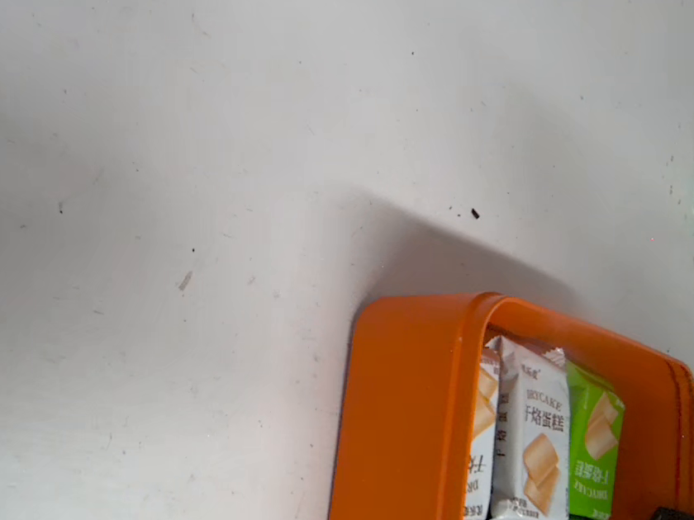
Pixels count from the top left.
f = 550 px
Measured from the camera, the spot at [644, 296] is 47.8 cm away.
The range from the camera to the spot at [649, 186] is 50.2 cm.
The spot at [644, 296] lies at a distance from the spot at [63, 275] of about 43.7 cm.
The spot at [36, 230] is at a depth of 15.9 cm.
Seen from the camera, the spot at [220, 48] lies at a depth of 21.8 cm.
